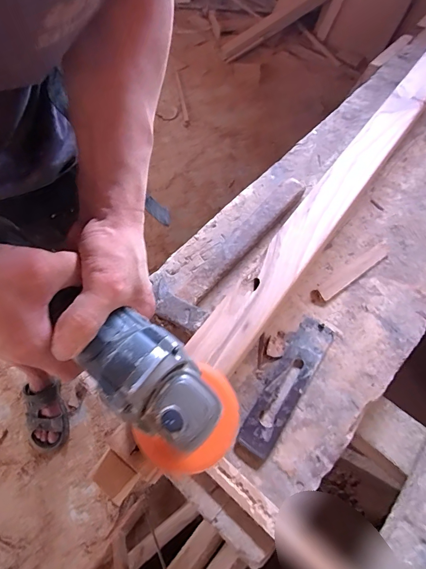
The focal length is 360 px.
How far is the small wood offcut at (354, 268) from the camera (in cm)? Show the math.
Edges: (319, 296), (386, 244)
Actual size ≈ 11.4 cm
Size in the image = √((386 - 319)² + (296 - 244)²) = 85 px
Depth = focal length · actual size / size in the image = 360 · 11.4 / 85 = 48.3 cm
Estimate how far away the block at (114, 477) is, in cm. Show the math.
Edges: (98, 462), (130, 492)
Actual size ≈ 4.0 cm
Size in the image = √((130 - 98)² + (492 - 462)²) = 44 px
Depth = focal length · actual size / size in the image = 360 · 4.0 / 44 = 32.7 cm
